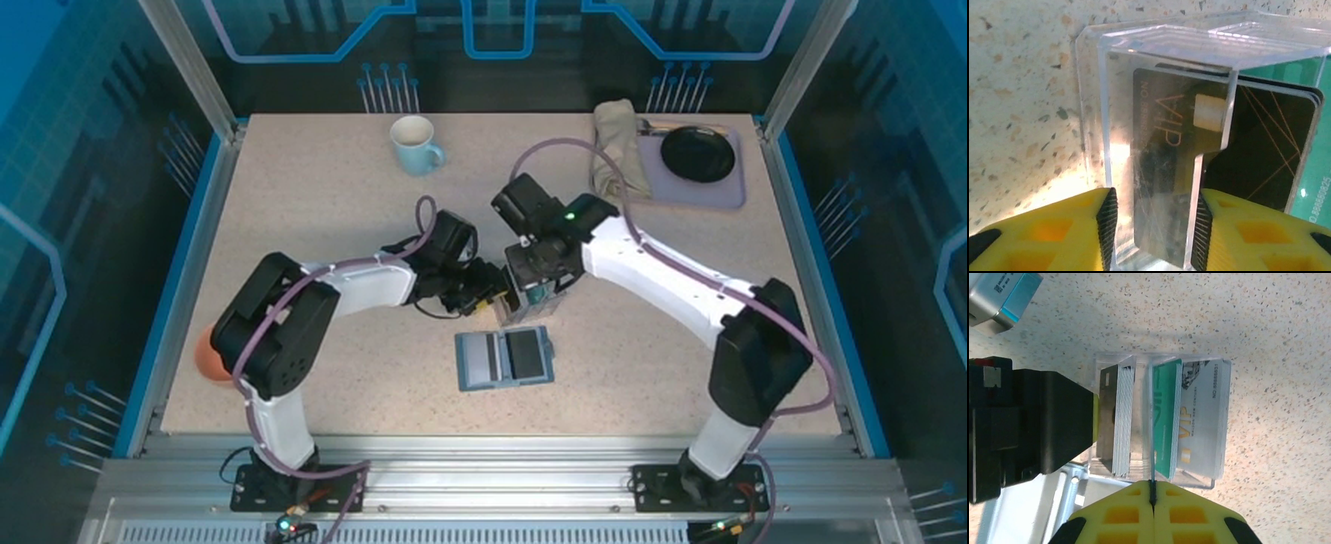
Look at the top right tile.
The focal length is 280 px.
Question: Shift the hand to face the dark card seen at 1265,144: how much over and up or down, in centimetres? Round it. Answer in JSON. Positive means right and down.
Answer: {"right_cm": 3, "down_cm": -2}

